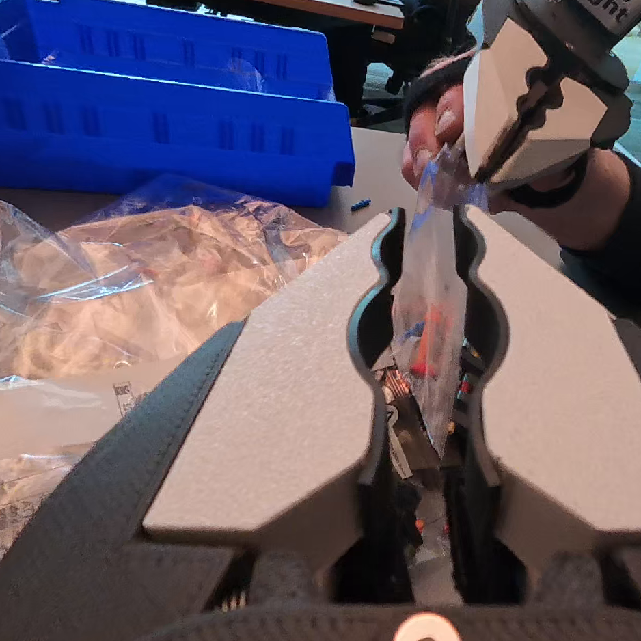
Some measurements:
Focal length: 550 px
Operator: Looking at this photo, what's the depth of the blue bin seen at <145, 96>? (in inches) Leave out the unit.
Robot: 16.4
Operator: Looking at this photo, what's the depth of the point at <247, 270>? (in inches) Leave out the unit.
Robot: 14.6
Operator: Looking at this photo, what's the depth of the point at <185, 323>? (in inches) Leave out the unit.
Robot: 12.1
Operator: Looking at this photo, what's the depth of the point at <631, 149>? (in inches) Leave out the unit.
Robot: 110.2
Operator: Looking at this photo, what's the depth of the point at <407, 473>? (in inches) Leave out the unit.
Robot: 10.8
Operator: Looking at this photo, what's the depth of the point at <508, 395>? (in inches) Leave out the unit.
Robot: 3.0
